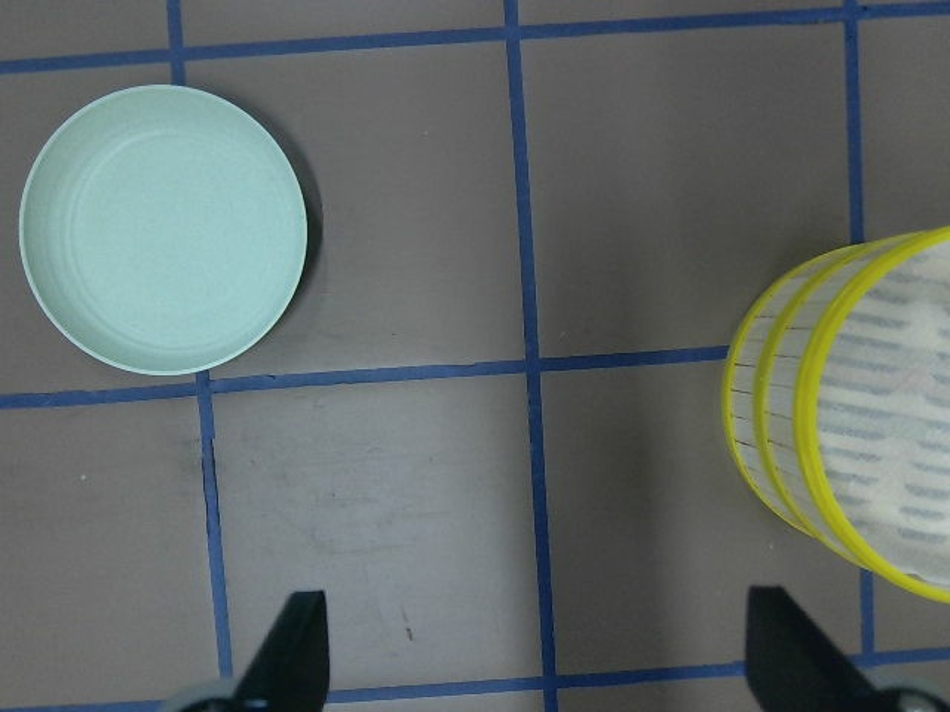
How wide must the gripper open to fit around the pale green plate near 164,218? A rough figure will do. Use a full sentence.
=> The pale green plate near 164,218 measures 20 centimeters across.
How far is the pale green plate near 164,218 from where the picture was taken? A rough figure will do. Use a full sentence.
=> The pale green plate near 164,218 is at a depth of 49 centimeters.
